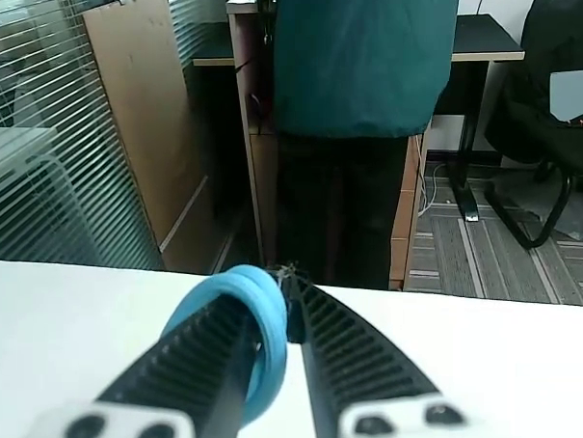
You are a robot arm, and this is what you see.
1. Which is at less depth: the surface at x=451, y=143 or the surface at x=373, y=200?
the surface at x=373, y=200
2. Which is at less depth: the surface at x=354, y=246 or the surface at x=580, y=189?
the surface at x=354, y=246
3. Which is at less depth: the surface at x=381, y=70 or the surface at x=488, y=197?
the surface at x=381, y=70
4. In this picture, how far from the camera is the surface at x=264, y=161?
1.45 m
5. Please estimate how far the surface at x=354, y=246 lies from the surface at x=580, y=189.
1.40 m
